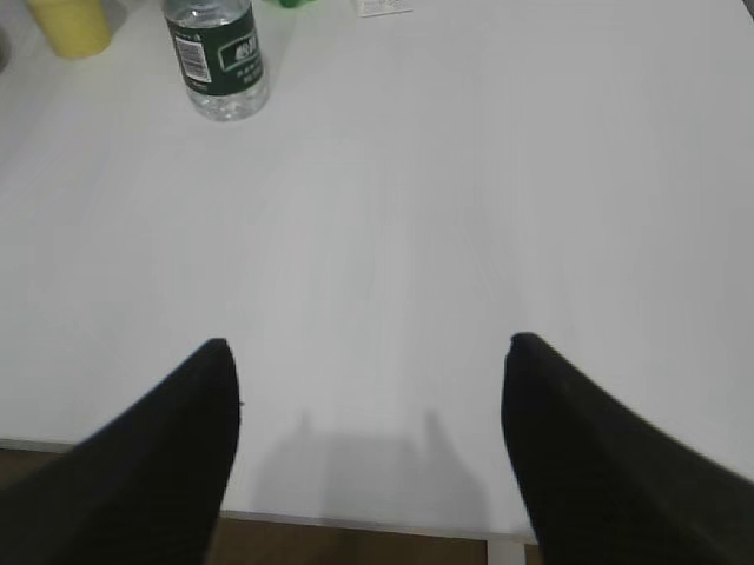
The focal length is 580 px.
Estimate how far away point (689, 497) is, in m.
0.066
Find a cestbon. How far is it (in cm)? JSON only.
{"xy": [217, 58], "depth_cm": 38.6}
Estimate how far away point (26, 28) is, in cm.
49.2
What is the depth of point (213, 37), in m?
0.378
